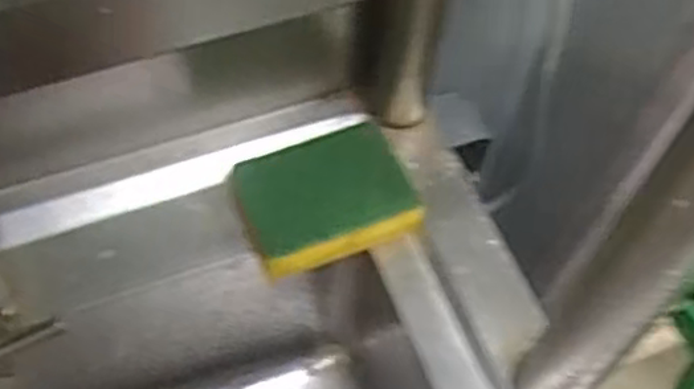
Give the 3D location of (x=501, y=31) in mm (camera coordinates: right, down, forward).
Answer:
(125, -132, 686)

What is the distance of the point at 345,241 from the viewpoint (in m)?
0.499

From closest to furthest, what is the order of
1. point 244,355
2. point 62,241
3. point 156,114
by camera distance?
point 62,241 < point 156,114 < point 244,355

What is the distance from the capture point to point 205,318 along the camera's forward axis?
577mm

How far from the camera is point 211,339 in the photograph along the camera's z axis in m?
0.612

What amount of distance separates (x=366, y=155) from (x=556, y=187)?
0.913 feet

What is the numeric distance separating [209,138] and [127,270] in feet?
0.348

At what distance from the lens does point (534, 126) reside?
0.707m

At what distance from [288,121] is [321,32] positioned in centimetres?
6.5

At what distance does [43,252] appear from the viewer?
496mm

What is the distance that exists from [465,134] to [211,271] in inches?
9.99

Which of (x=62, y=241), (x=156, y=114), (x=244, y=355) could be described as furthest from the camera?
(x=244, y=355)

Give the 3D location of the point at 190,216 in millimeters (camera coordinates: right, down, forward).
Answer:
(-100, 14, 534)

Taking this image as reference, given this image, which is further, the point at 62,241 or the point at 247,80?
the point at 247,80

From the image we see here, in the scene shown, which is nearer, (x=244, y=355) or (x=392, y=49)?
(x=392, y=49)

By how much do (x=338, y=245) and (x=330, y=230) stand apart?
0.014 metres

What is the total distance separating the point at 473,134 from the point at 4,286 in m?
0.374

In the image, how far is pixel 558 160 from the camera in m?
0.725

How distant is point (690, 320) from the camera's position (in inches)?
16.50

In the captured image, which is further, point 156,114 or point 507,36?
point 507,36

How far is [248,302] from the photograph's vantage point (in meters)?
0.563

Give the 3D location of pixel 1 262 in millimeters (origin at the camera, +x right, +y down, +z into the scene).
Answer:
(-200, 40, 484)

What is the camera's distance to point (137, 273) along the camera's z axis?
52.1 centimetres
